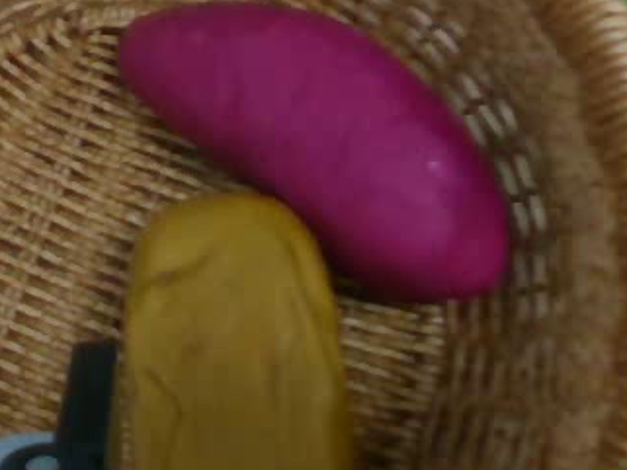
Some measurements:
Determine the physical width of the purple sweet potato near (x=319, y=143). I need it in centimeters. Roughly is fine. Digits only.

4

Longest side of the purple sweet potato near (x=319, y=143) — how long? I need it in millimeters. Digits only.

104

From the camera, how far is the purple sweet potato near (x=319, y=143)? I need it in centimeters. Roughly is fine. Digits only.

26

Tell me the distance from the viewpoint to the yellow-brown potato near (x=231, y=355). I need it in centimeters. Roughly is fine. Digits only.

24

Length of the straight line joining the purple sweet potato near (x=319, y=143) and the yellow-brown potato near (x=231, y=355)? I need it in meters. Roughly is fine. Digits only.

0.05

